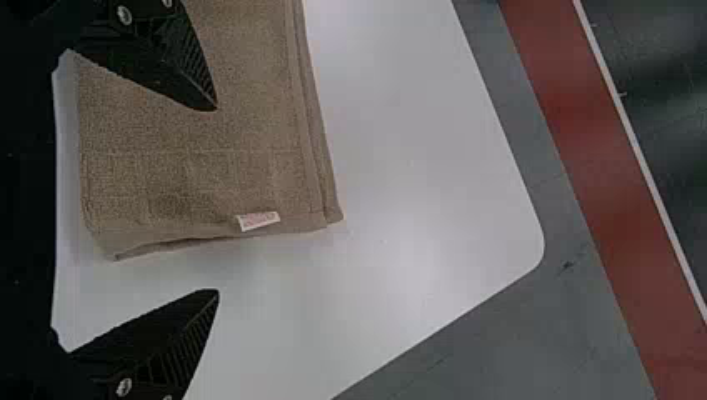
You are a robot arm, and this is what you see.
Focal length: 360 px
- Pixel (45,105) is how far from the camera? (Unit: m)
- Approximately 0.099 m
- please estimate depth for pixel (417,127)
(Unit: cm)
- Approximately 37.9 cm
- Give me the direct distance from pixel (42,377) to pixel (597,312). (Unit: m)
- Approximately 2.179 m
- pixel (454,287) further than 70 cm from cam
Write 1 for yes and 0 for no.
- 0
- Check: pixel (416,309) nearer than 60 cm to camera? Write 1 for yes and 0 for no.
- 1
